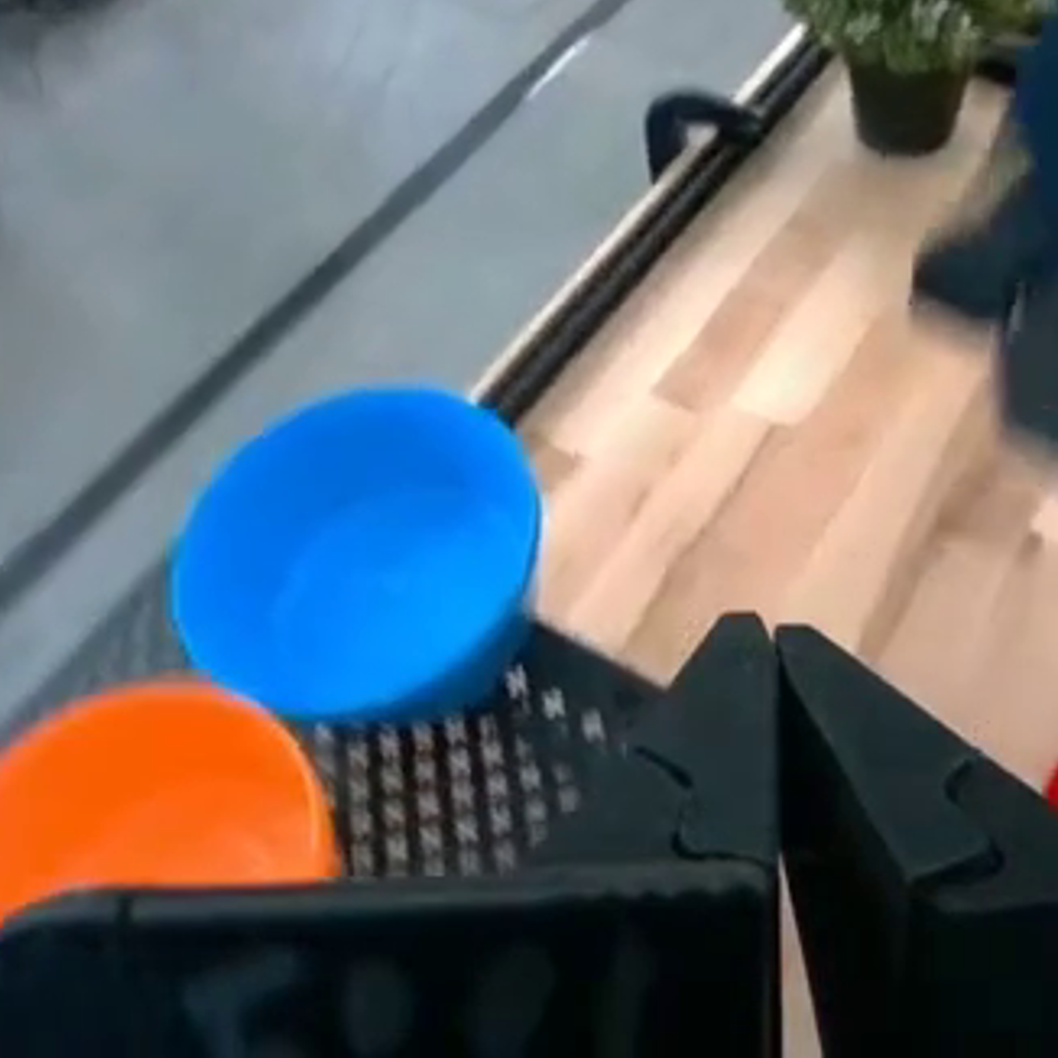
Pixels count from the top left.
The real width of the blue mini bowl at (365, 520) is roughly 0.119 m.
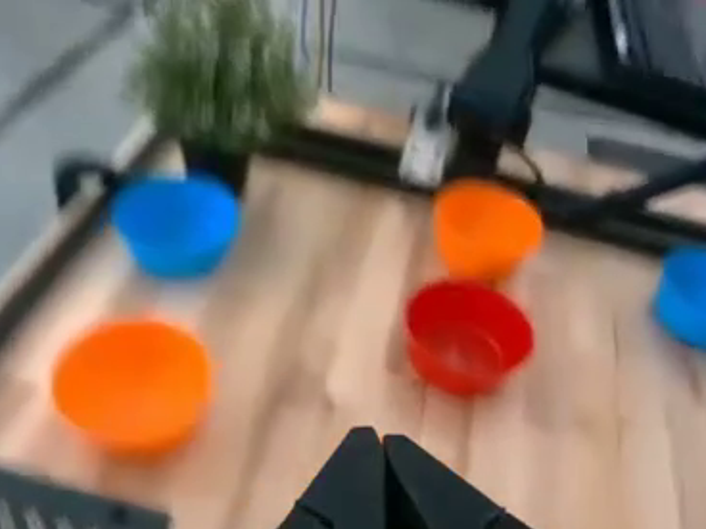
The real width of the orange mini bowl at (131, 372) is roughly 0.114 m.
